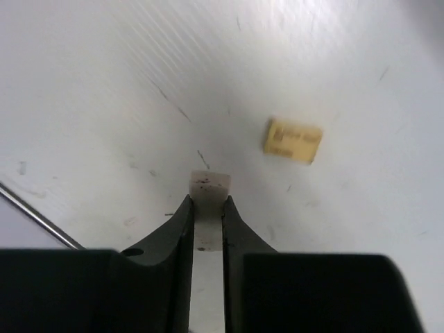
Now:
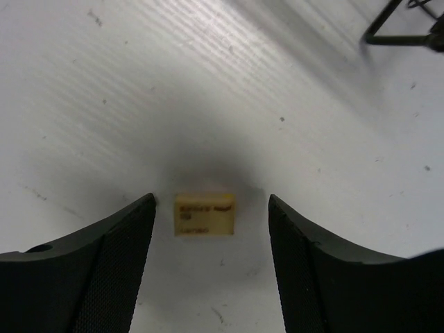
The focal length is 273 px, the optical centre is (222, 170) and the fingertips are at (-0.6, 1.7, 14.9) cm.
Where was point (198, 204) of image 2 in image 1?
[291, 131]
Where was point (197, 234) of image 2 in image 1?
[282, 155]
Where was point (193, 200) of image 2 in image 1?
[288, 126]
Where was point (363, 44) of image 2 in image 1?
out of view
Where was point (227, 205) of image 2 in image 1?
[314, 138]
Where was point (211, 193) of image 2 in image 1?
[304, 124]
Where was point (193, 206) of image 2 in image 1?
[287, 131]
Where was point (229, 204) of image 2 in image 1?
[316, 137]
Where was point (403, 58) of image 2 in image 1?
out of view
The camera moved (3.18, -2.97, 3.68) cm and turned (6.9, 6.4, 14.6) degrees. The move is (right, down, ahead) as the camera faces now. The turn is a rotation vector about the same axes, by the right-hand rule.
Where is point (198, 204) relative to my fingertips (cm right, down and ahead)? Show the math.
Match in image 1: (291, 131)
Lens distortion: small
Without the rotation = (291, 131) rotated by (-6.9, -6.4, -14.6) degrees = (251, 152)
Parallax in x = 251 - 198 = 53 px
Pixels from centre = 251 - 222 = 29 px
Depth = (focal length * move right - pixels from centre * move ahead) / parallax = (273 * 3.18 - 29 * 3.68) / 53 = (868.14 - 106.72) / 53 = 761.42 / 53 = 14.4 cm
Right of the camera = (x - centre x) * depth / focal length = (198 - 222) * 14.4 / 273 = -1.3 cm
Down from the camera = (y - centre y) * depth / focal length = (204 - 170) * 14.4 / 273 = 1.8 cm
Offset = (right, down, depth) - fingertips = (-1.3, 1.8, 14.4) - (-0.6, 1.7, 14.9) = (-0.7, 0.1, -0.5) cm
Is that point where the fingertips would close? yes
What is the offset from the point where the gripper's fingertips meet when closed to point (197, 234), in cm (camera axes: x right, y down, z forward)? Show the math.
Match in image 1: (282, 155)
Lens distortion: small
Without the rotation = (282, 155) rotated by (-6.9, -6.4, -14.6) degrees = (249, 177)
Parallax in y = 177 - 234 = -57 px
Pixels from centre = 177 - 170 = 7 px
Depth = (focal length * move down - pixels from centre * move ahead) / parallax = (273 * (-2.97) - 7 * 3.68) / (-57) = (-810.81 - 25.76) / (-57) = -836.57 / (-57) = 14.7 cm
Right of the camera = (x - centre x) * depth / focal length = (197 - 222) * 14.7 / 273 = -1.3 cm
Down from the camera = (y - centre y) * depth / focal length = (234 - 170) * 14.7 / 273 = 3.4 cm
Offset = (right, down, depth) - fingertips = (-1.3, 3.4, 14.7) - (-0.6, 1.7, 14.9) = (-0.7, 1.7, -0.2) cm
Is that point where the fingertips would close? yes
